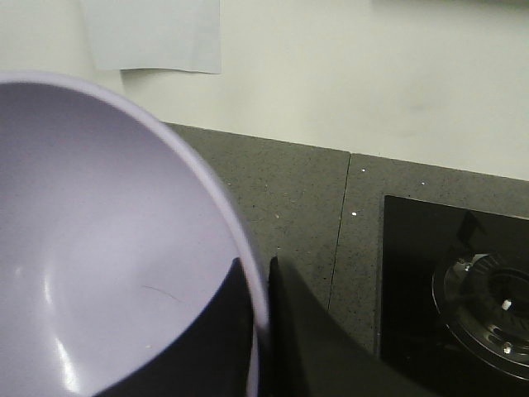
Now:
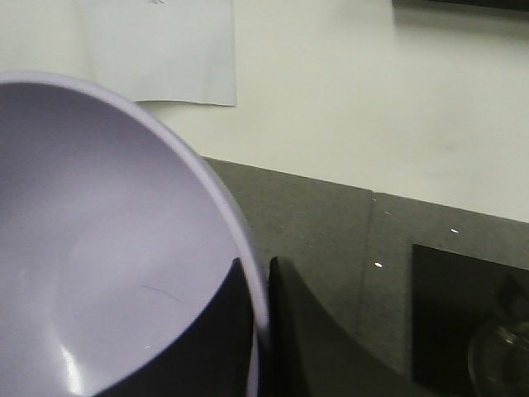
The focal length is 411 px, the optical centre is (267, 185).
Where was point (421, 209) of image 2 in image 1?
[394, 166]
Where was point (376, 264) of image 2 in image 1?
[352, 213]
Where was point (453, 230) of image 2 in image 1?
[422, 183]
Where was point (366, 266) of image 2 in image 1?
[343, 215]
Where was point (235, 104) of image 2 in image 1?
[220, 72]
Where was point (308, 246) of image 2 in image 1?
[291, 200]
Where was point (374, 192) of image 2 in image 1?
[351, 153]
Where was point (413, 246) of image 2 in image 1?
[385, 197]
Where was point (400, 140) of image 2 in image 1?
[372, 102]
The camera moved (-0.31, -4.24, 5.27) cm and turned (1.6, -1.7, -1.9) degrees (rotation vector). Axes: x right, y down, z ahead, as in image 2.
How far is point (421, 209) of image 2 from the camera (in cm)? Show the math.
In image 1: (394, 166)
Lens distortion: small
Without the rotation = (394, 166) rotated by (-1.6, 1.7, 1.9) degrees = (408, 182)
Parallax in y = 182 − 209 = -27 px
Pixels from centre = 182 − 185 = -3 px
Depth = (focal length × move down − pixels from centre × move ahead) ÷ parallax = (411 × (-4.24) − (-3) × 5.27) ÷ (-27) = (-1742.64 − (-15.81)) ÷ (-27) = -1726.83 ÷ (-27) = 64.0 cm
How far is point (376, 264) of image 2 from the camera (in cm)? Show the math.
In image 1: (352, 213)
Lens distortion: small
Without the rotation = (352, 213) rotated by (-1.6, 1.7, 1.9) degrees = (364, 228)
Parallax in y = 228 − 264 = -36 px
Pixels from centre = 228 − 185 = 43 px
Depth = (focal length × move down − pixels from centre × move ahead) ÷ parallax = (411 × (-4.24) − 43 × 5.27) ÷ (-36) = (-1742.64 − 226.61) ÷ (-36) = -1969.25 ÷ (-36) = 54.7 cm
